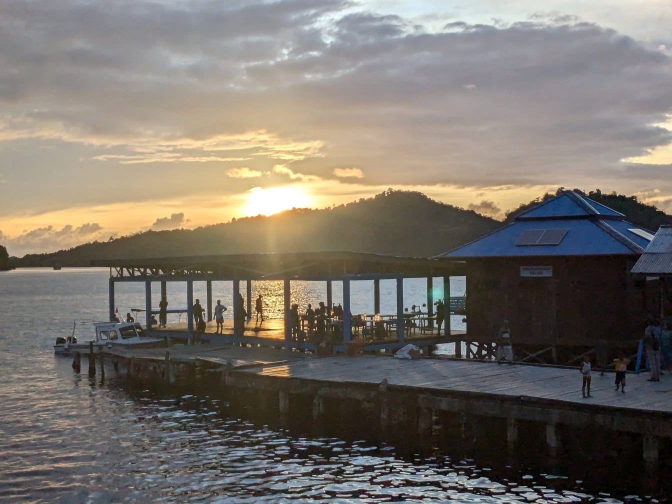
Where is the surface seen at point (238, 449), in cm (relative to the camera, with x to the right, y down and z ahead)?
(-308, 623, 2345)

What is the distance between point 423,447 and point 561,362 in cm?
1169

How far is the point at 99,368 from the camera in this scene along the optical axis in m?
44.5

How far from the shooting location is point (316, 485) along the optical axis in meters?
19.7

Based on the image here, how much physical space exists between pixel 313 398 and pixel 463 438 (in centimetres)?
663

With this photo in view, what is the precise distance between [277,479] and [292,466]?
1.18 meters

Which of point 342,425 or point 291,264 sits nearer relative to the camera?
point 342,425

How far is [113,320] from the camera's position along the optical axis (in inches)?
1895

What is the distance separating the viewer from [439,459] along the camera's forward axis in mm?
21672

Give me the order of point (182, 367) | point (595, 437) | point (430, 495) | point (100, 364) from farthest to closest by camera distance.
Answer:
1. point (100, 364)
2. point (182, 367)
3. point (595, 437)
4. point (430, 495)

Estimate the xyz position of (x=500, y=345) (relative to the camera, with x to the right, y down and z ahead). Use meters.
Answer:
(6.19, 3.53, 28.06)

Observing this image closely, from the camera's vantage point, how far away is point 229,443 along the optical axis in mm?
24250

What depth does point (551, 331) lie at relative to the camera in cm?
3178

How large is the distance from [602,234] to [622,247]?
1.58m

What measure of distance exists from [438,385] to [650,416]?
21.5ft

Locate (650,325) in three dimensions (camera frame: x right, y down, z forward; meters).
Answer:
(10.09, 2.35, 23.91)

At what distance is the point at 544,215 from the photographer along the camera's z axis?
35094mm

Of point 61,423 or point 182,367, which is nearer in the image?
point 61,423

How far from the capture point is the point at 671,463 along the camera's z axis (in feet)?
65.4

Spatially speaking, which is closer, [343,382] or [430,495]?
[430,495]

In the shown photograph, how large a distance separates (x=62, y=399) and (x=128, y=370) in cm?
568

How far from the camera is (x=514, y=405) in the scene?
20484mm

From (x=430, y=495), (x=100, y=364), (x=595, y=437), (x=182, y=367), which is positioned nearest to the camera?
(x=430, y=495)
